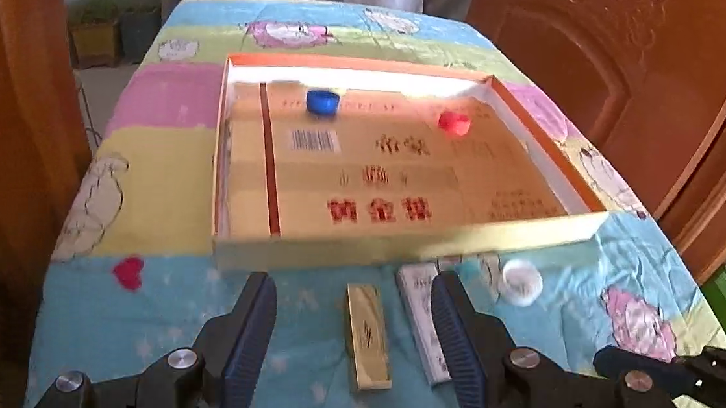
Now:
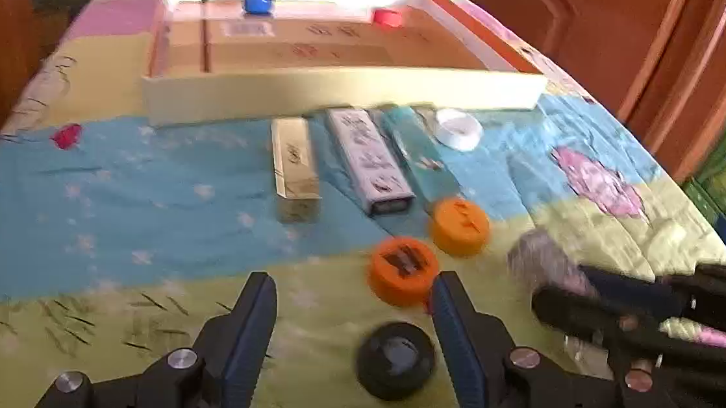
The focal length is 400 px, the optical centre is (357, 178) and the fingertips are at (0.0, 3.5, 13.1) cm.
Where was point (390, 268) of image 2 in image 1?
out of view
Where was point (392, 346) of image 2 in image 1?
out of view
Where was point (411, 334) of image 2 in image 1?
out of view
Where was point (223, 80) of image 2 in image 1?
[296, 244]
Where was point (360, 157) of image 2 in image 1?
[429, 330]
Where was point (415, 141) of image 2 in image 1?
[480, 305]
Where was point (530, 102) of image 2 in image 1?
[588, 234]
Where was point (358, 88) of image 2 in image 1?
[429, 245]
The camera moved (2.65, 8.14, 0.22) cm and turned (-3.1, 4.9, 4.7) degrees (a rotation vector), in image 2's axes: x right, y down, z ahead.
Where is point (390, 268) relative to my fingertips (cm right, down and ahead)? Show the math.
Match in image 1: out of view, so can't triangulate
Depth by eye ≈ 16.3 cm
Right of the camera = (x − centre x) × depth / focal length = (390 − 357) × 16.3 / 400 = 1.3 cm
Down from the camera = (y − centre y) × depth / focal length = (268 − 178) × 16.3 / 400 = 3.7 cm
Offset = (right, down, depth) − fingertips = (1.3, 3.7, 16.3) − (0.0, 3.5, 13.1) = (1.3, 0.2, 3.2) cm
Between the fingers? no
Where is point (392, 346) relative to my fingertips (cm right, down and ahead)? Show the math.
Match in image 1: out of view, so can't triangulate
Depth by eye ≈ 13.6 cm
Right of the camera ≈ 1.3 cm
Down from the camera ≈ 6.1 cm
Offset = (right, down, depth) − fingertips = (1.3, 6.1, 13.6) − (0.0, 3.5, 13.1) = (1.3, 2.6, 0.5) cm
Between the fingers? no
